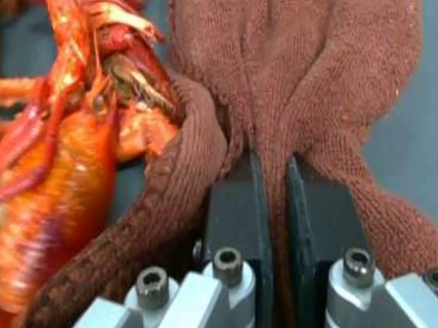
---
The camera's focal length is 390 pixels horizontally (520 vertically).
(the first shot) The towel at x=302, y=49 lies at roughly 14.5 cm from the camera.
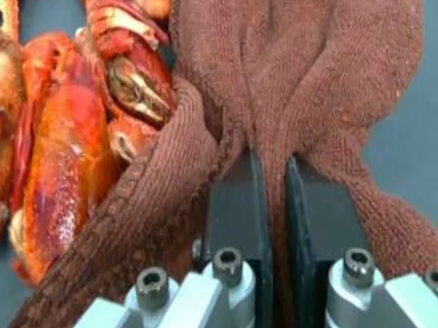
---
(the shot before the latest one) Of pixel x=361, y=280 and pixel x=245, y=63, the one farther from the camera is pixel x=245, y=63.
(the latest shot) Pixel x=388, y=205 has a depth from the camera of 11.7 cm.
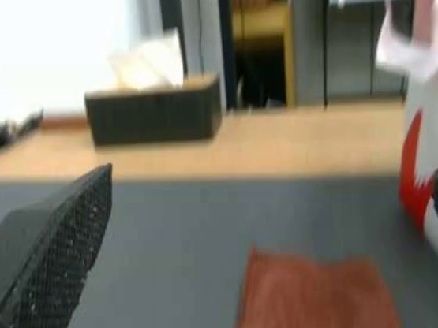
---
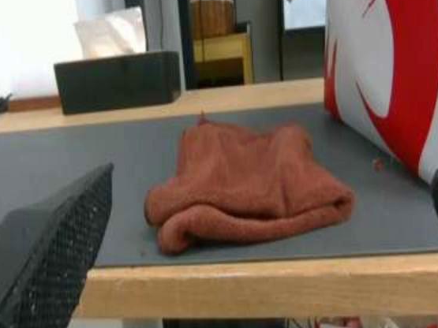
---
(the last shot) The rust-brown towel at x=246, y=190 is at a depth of 24.9 cm.
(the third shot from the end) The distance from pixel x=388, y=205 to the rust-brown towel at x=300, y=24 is 6.2 cm.
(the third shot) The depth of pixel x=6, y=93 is 96.4 cm.
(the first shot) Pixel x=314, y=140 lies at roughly 13.2 cm from the camera.
